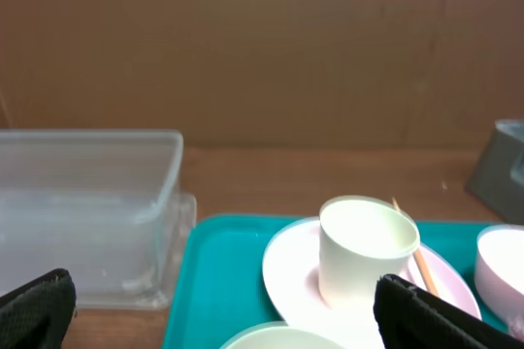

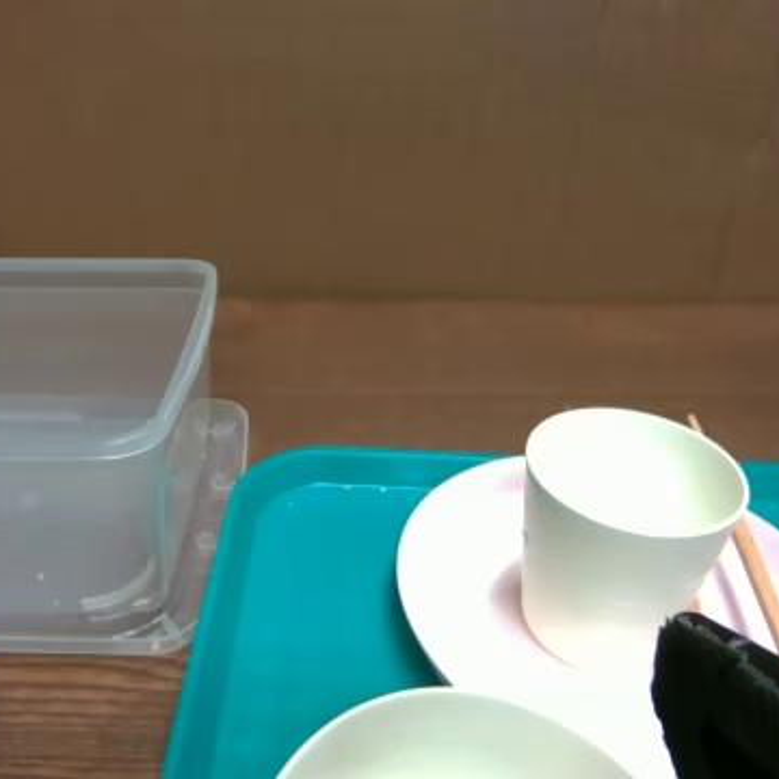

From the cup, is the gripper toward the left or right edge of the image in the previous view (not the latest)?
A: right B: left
B
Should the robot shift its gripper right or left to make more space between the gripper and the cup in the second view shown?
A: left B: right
A
